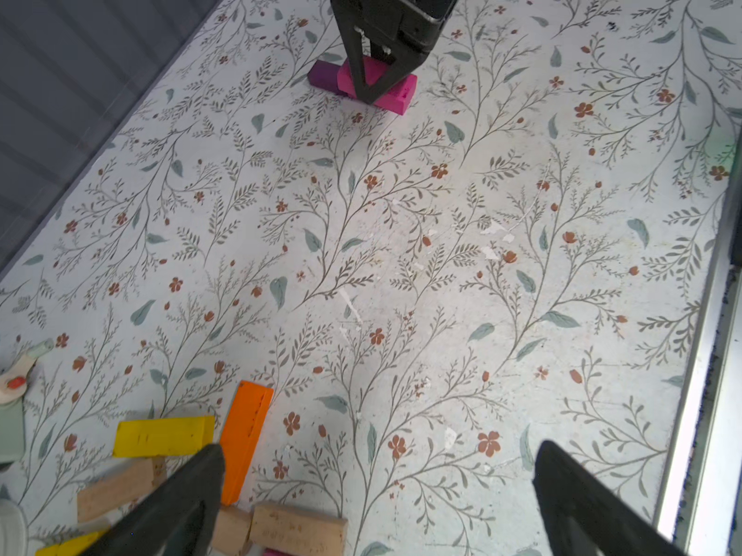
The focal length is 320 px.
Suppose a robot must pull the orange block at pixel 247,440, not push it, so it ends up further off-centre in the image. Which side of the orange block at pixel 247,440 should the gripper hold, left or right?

left

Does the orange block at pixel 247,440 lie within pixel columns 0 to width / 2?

yes

